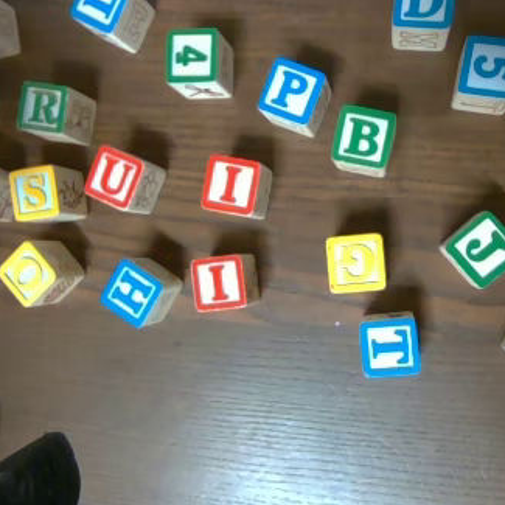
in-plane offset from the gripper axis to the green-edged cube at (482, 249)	right by 0.084 m / down by 0.024 m
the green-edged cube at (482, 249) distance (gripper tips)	0.192 m
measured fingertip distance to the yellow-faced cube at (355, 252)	0.183 m
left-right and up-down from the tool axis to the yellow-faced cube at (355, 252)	right by 0.019 m / down by 0.030 m
